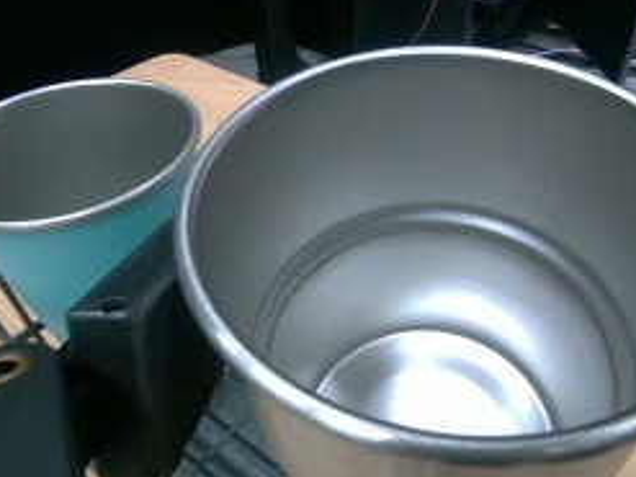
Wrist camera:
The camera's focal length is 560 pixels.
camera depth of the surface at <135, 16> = 52.0 in.
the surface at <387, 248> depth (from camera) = 4.9 in.
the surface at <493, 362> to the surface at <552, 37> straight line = 81.4 in.
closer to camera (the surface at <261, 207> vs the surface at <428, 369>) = The surface at <261, 207>.
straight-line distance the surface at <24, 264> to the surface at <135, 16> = 51.0 in.
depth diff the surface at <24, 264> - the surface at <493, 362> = 2.1 in.
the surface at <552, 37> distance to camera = 74.1 in.
